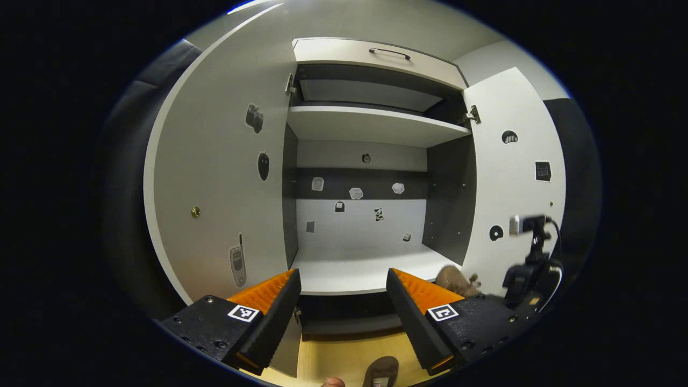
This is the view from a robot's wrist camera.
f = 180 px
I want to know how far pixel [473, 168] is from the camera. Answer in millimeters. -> 353 millimeters
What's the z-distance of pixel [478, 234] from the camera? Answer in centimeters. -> 31.8 centimeters
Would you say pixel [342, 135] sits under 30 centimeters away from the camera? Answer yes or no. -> no
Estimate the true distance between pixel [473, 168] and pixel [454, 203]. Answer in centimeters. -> 14.3 centimeters
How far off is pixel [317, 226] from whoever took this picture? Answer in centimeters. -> 57.9 centimeters
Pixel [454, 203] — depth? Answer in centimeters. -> 44.5 centimeters
